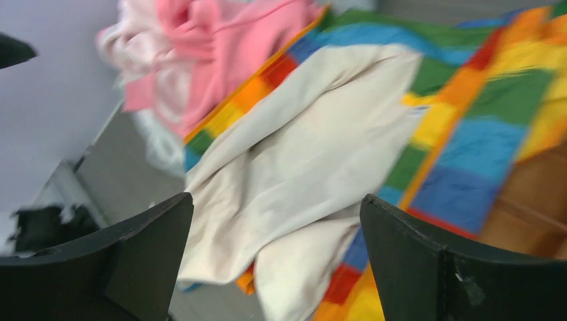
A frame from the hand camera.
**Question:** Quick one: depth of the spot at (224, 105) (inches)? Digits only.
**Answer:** 17.9

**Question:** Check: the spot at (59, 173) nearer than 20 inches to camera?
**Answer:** no

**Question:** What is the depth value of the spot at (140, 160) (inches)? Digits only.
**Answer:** 26.0

